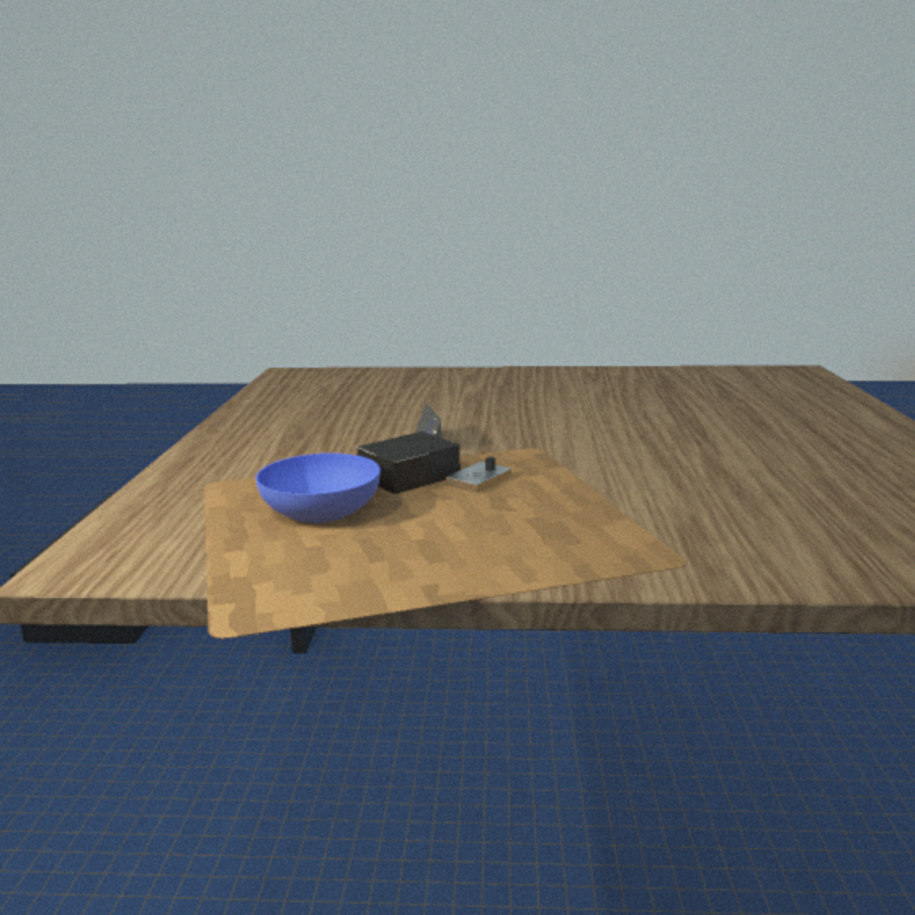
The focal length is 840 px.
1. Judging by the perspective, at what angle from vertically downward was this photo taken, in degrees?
72°
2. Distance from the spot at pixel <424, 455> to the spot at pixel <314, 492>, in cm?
12.8 cm
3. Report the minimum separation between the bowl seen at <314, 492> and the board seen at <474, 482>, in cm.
9.0 cm
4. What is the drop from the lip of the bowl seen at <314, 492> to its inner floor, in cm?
3.8 cm
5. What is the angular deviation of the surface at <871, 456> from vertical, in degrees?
90°
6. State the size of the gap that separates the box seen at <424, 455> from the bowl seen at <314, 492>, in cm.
2.1 cm
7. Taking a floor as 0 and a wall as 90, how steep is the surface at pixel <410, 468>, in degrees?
89°
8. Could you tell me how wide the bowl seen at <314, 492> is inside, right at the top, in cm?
12.5 cm
